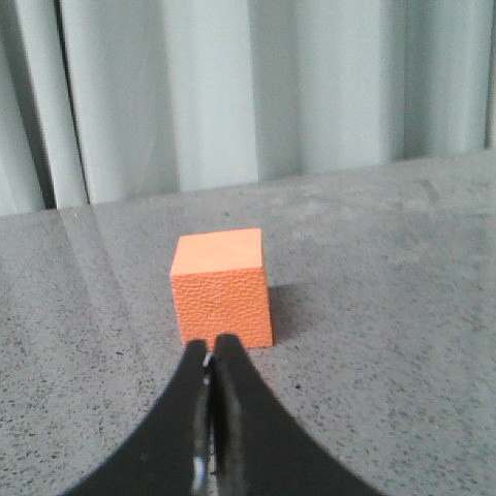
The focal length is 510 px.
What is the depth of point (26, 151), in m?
0.666
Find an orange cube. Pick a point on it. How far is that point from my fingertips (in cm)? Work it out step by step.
Where the fingertips would meet: at (223, 375), depth ≈ 11.7 cm
Orange cube: at (217, 273), depth ≈ 30.9 cm
Forward = object depth - fingertip depth = 30.9 - 11.7 = 19.2 cm
Right of the fingertips ≈ 0.1 cm
Down from the fingertips ≈ -0.9 cm
Straight-line distance = sqrt(forward^2 + right^2 + down^2) = sqrt(19.2^2 + 0.1^2 + (-0.9)^2) = 19.2 cm
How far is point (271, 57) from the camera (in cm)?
61.6
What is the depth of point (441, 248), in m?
0.421
